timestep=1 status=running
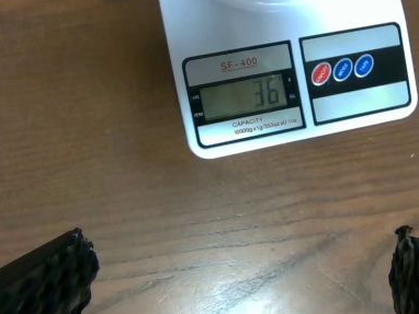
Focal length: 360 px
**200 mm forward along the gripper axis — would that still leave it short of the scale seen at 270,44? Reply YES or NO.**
NO.

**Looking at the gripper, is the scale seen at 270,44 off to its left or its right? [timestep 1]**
Right.

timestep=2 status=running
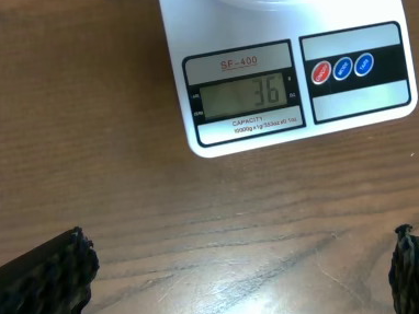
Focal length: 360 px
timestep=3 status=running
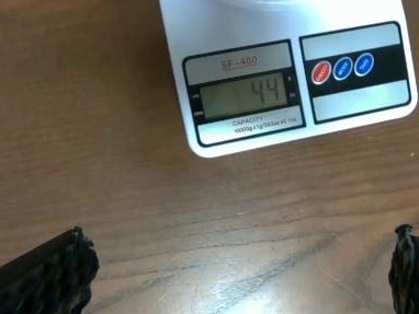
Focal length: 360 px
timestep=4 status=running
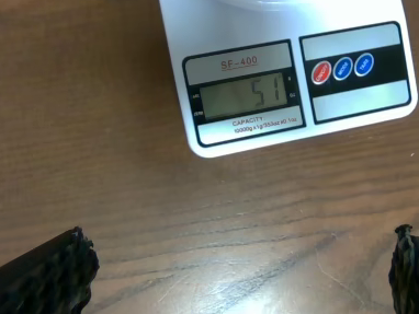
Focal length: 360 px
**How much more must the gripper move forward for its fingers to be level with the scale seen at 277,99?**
135 mm.

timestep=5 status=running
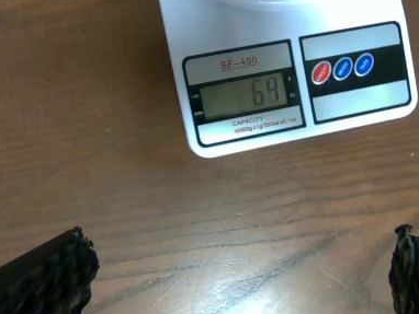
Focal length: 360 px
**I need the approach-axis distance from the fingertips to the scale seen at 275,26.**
153 mm.

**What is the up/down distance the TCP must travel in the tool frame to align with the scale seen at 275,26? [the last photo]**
34 mm up.

